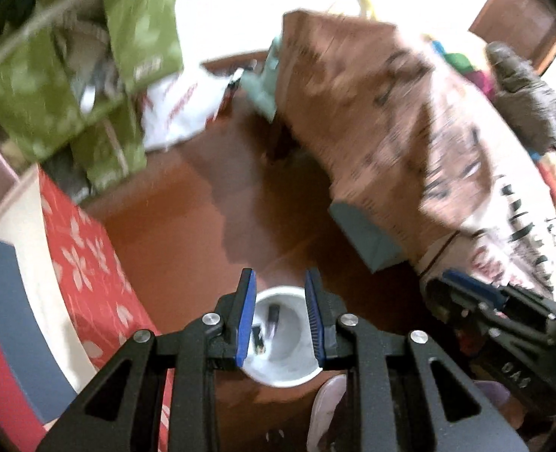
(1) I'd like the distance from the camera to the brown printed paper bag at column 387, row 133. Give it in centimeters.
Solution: 26.2 cm, roughly.
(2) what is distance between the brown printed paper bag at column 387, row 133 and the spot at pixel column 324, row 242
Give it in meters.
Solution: Best guess: 0.422 m.
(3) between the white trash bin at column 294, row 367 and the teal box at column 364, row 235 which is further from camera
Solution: It's the teal box.
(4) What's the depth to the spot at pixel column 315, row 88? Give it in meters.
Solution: Close to 0.348 m.
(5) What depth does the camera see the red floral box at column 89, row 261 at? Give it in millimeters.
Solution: About 325 mm.
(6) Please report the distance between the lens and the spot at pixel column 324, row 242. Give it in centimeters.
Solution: I'd say 64.9 cm.
